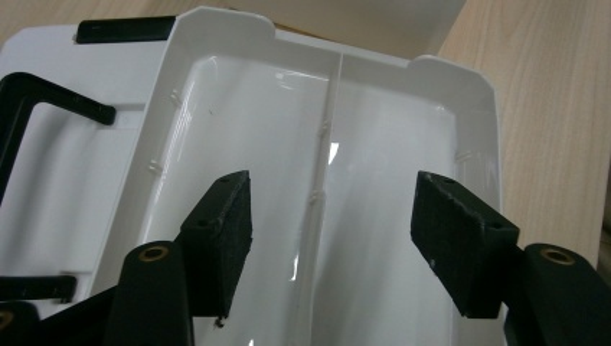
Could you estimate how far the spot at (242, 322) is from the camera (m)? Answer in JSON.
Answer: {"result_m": 0.163}
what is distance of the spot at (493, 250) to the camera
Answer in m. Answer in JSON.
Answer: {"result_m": 0.069}
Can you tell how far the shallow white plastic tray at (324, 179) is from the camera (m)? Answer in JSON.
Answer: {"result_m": 0.186}
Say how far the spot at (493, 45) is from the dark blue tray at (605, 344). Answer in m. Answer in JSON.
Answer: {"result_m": null}
